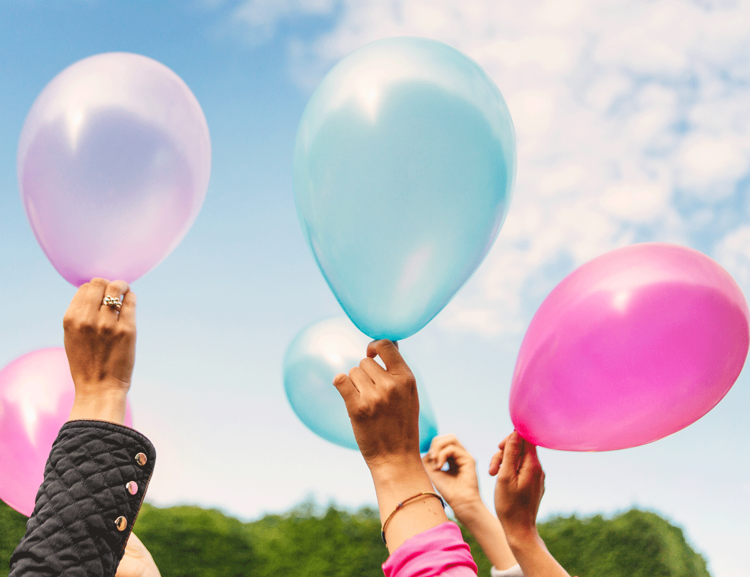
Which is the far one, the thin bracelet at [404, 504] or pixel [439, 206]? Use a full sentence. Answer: Seen from the camera, of the thin bracelet at [404, 504] and pixel [439, 206] the further one is pixel [439, 206].
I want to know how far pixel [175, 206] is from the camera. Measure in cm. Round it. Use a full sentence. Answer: Pixel [175, 206] has a depth from the camera of 121cm.
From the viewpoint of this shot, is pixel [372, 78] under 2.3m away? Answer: Yes
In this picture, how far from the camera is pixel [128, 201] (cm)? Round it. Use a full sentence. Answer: Pixel [128, 201] has a depth from the camera of 115cm.
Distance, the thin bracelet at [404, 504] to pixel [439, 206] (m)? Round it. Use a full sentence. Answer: Measured point to point, the thin bracelet at [404, 504] and pixel [439, 206] are 0.39m apart.
